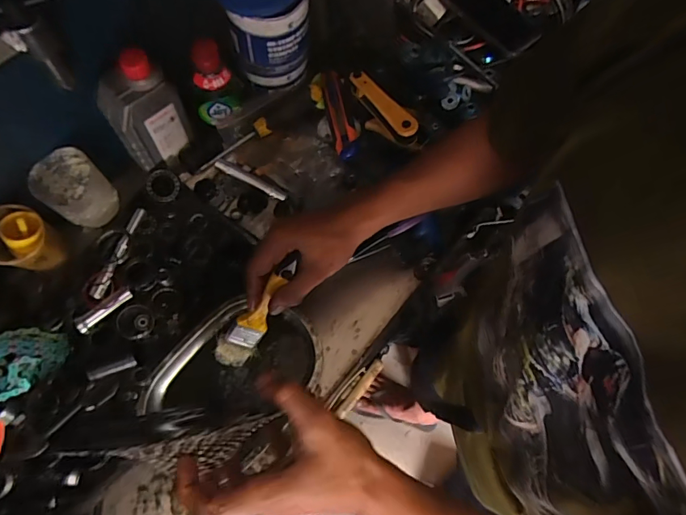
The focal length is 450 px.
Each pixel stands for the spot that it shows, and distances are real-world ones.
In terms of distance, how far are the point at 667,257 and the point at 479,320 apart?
0.291m

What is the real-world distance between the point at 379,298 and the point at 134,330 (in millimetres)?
308

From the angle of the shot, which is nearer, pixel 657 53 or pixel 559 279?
pixel 657 53

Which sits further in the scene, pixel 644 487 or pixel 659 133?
pixel 644 487

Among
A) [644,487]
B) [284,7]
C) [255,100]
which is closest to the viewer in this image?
[644,487]

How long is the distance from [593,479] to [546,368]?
0.227ft

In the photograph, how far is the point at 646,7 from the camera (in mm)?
226

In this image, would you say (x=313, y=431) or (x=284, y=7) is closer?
(x=313, y=431)

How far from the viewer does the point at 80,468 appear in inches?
19.61

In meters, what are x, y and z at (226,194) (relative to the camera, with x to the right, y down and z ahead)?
(-0.161, -0.087, 0.625)

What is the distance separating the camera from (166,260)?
581 millimetres

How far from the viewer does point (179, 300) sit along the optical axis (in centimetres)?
57.2

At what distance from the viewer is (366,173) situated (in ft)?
2.270

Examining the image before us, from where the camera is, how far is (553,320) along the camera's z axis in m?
0.286

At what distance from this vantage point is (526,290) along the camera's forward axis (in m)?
0.325

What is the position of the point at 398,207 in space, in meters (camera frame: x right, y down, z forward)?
(0.059, -0.052, 0.475)

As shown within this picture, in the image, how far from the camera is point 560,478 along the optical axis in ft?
1.012

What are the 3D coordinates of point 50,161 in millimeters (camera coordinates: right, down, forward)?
(-345, -113, 532)

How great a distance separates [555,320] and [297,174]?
43.8cm

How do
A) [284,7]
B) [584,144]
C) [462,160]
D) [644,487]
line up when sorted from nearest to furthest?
[644,487] → [584,144] → [462,160] → [284,7]

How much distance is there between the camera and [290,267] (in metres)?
0.461

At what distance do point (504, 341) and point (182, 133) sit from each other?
1.510ft

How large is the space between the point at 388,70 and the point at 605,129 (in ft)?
1.528
